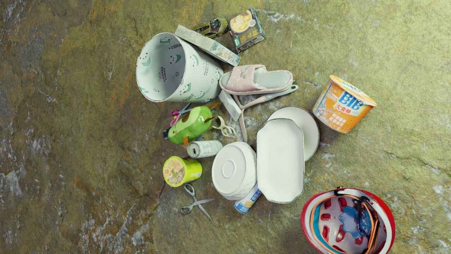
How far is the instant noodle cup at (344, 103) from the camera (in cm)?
91.6
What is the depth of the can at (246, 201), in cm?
110.4
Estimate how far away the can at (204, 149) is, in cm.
115.9
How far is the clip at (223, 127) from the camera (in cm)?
119.1
